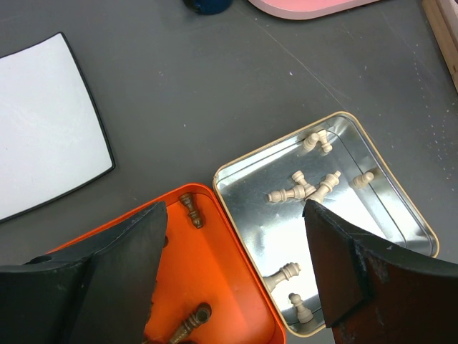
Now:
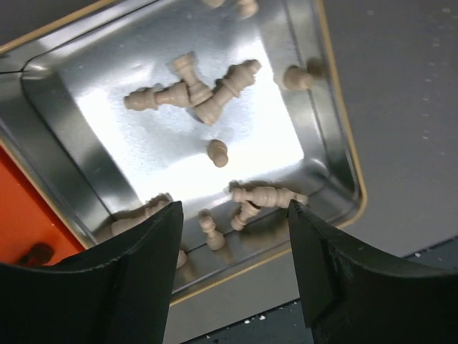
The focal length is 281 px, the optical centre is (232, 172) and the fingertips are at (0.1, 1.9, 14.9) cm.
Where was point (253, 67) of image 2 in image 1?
[336, 173]
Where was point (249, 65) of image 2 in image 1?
[334, 173]
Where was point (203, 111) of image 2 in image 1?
[313, 197]
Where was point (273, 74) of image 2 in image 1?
[348, 182]
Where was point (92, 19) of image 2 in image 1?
[252, 159]
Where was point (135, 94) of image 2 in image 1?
[274, 191]
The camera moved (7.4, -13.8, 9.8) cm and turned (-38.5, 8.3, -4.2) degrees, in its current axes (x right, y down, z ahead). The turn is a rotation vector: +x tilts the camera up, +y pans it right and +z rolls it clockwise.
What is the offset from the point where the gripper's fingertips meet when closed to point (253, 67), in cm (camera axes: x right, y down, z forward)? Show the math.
In image 1: (336, 173)
Lens distortion: small
Corrected for the turn = (336, 173) rotated by (38.5, -8.3, 4.2) degrees = (318, -35)
Parallax in y = -35 - 67 = -102 px
Pixels from centre = -35 - 172 = -207 px
Depth = (focal length · move down - pixels from centre · move ahead) / parallax = (281 · (-13.8) - (-207) · 9.8) / (-102) = (-3877.8 - (-2028.6)) / (-102) = -1849.2 / (-102) = 18.1 cm
Right of the camera = (x - centre x) · depth / focal length = (253 - 232) · 18.1 / 281 = 1.4 cm
Down from the camera = (y - centre y) · depth / focal length = (67 - 172) · 18.1 / 281 = -6.8 cm
From the fingertips = (right, down, depth) - fingertips = (1.4, -6.8, 18.1) - (0.1, 1.9, 14.9) = (1.3, -8.7, 3.2) cm
Between the fingers? no
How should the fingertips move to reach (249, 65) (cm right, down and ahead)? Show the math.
In image 1: (334, 173)
Lens distortion: small
Corrected for the turn = (334, 173) rotated by (38.5, -8.3, 4.2) degrees = (316, -35)
Parallax in y = -35 - 65 = -100 px
Pixels from centre = -35 - 172 = -207 px
Depth = (focal length · move down - pixels from centre · move ahead) / parallax = (281 · (-13.8) - (-207) · 9.8) / (-100) = (-3877.8 - (-2028.6)) / (-100) = -1849.2 / (-100) = 18.5 cm
Right of the camera = (x - centre x) · depth / focal length = (249 - 232) · 18.5 / 281 = 1.1 cm
Down from the camera = (y - centre y) · depth / focal length = (65 - 172) · 18.5 / 281 = -7.0 cm
From the fingertips = (right, down, depth) - fingertips = (1.1, -7.0, 18.5) - (0.1, 1.9, 14.9) = (1.0, -8.9, 3.6) cm
Between the fingers? no
